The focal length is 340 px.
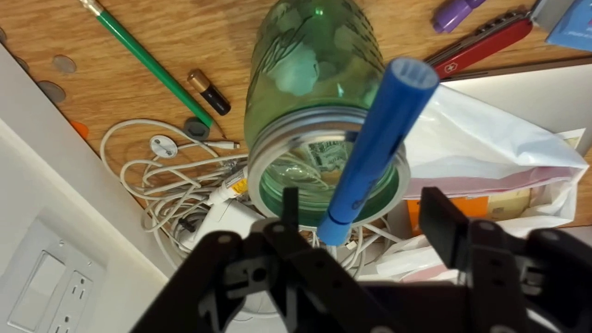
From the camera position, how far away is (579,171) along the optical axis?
0.329 metres

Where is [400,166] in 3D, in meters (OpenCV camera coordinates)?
(0.050, -0.001, 0.167)

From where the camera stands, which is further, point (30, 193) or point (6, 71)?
point (30, 193)

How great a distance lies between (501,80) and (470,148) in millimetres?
70

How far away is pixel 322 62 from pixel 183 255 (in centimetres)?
39.4

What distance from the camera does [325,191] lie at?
0.229 m

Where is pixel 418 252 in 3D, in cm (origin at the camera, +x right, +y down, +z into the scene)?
(15.0, 10.4, 42.3)

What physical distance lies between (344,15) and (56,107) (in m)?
0.305

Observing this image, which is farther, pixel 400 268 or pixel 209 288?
pixel 400 268

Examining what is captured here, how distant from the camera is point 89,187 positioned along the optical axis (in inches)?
14.86

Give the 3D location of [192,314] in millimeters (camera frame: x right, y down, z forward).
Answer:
(-26, 36, 83)

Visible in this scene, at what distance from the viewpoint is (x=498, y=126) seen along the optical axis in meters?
0.331

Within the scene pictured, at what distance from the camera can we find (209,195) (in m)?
0.411

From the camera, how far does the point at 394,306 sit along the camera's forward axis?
3.43 inches

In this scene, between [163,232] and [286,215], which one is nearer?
[286,215]

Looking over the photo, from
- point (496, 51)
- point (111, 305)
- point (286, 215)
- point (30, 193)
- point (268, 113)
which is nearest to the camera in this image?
point (286, 215)

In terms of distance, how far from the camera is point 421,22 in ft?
0.929

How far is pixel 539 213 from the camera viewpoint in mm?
417

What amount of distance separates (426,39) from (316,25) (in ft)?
0.450

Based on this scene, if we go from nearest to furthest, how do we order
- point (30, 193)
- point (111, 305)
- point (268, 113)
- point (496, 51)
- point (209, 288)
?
1. point (209, 288)
2. point (268, 113)
3. point (496, 51)
4. point (30, 193)
5. point (111, 305)

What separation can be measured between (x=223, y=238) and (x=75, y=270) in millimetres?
329

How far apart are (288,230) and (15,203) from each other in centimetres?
30.3

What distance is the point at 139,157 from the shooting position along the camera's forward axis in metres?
0.397
